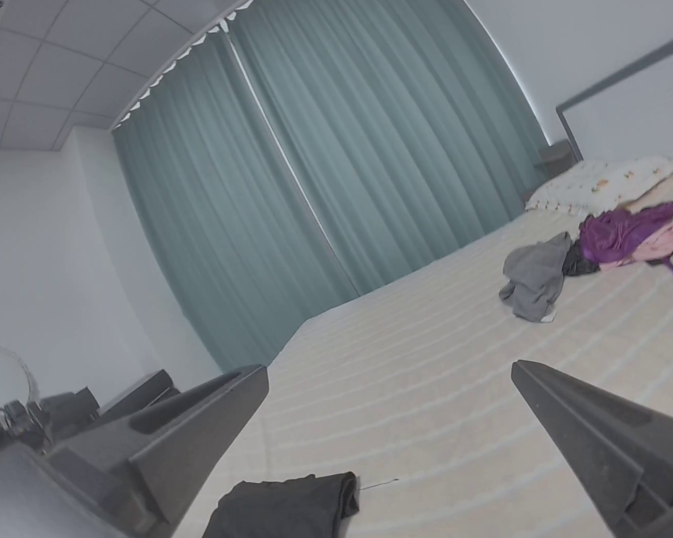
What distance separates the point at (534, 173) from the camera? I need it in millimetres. approx. 1453 mm
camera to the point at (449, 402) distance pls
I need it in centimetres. approx. 47.1 cm
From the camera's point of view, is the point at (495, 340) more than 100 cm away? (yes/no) no
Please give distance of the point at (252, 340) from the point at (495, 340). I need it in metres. approx. 2.137 m
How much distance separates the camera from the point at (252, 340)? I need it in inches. approx. 91.4 in
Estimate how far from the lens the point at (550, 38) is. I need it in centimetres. approx. 76.2 cm
